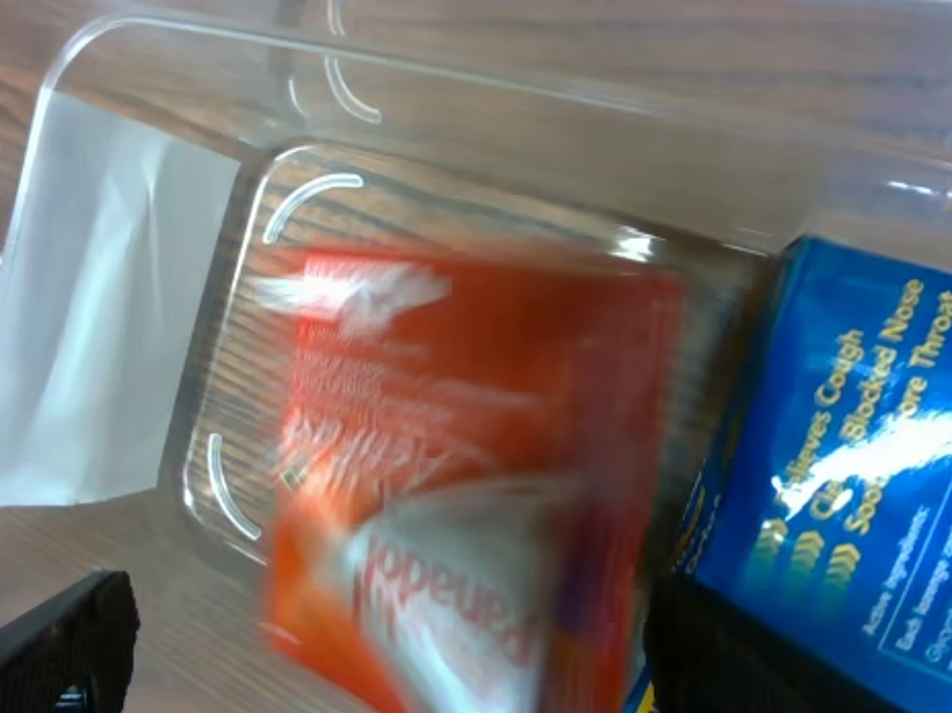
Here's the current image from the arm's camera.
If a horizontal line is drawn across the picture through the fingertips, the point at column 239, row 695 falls below it.
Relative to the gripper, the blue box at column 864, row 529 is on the right.
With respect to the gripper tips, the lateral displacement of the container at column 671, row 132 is 0.06 meters right.
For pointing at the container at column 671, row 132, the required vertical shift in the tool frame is up.
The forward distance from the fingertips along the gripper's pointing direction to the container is 0.08 meters.
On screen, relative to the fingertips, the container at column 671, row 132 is higher.
